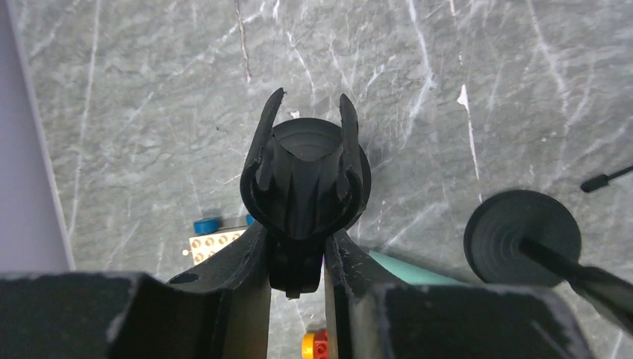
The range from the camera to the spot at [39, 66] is 15.6 inches.
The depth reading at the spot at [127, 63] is 15.0 inches.
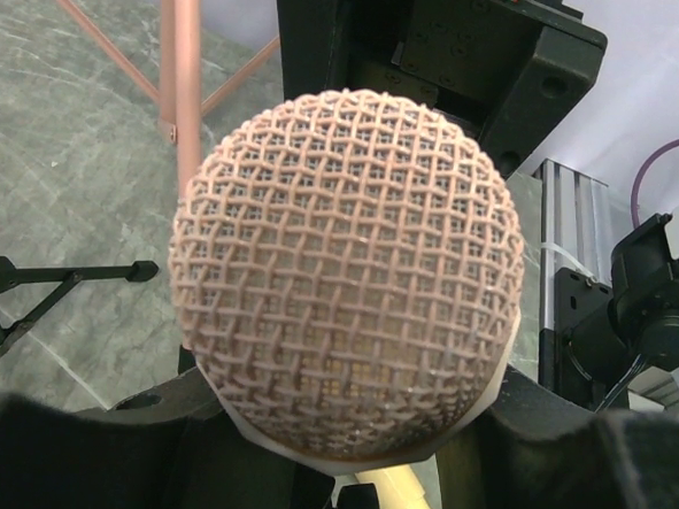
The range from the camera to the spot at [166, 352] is 13.6 inches.
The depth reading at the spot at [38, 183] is 15.7 inches.
